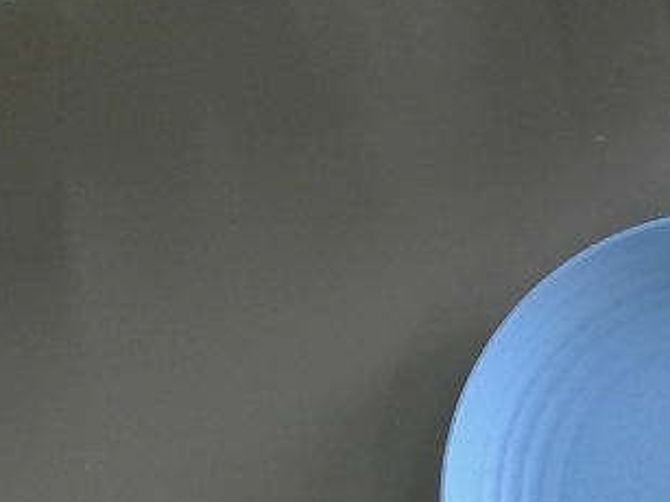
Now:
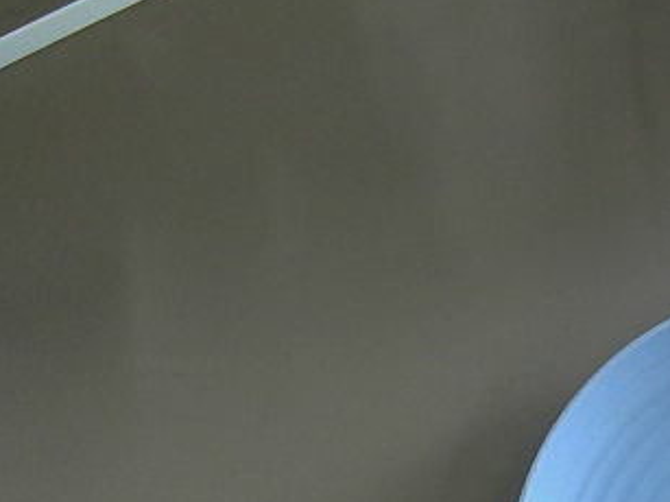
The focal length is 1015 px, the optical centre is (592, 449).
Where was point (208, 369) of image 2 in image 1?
[151, 314]
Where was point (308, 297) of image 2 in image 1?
[244, 240]
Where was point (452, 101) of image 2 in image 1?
[376, 42]
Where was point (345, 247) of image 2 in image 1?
[278, 190]
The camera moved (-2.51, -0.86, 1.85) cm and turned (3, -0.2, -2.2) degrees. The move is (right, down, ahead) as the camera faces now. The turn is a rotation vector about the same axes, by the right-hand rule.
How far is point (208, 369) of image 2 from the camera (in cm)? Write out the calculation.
Same point in image 1: (151, 314)
Lens distortion: small
With the camera's turn undone = (151, 314) rotated by (-3, 0.2, 2.2) degrees = (162, 351)
Shift in x = 162 - 208 = -46 px
Pixels from centre = 162 - 592 = -430 px
Depth = (focal length × move right - pixels from centre × move ahead) / shift = (1015 × (-2.51) - (-430) × 1.85) / (-46) = (-2547.65 - (-795.5)) / (-46) = -1752.15 / (-46) = 38.1 cm
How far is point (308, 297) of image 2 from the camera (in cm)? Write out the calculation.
Same point in image 1: (244, 240)
Lens distortion: small
With the camera's turn undone = (244, 240) rotated by (-3, 0.2, 2.2) degrees = (258, 282)
Shift in x = 258 - 308 = -50 px
Pixels from centre = 258 - 592 = -334 px
Depth = (focal length × move right - pixels from centre × move ahead) / shift = (1015 × (-2.51) - (-334) × 1.85) / (-50) = (-2547.65 - (-617.9)) / (-50) = -1929.75 / (-50) = 38.6 cm
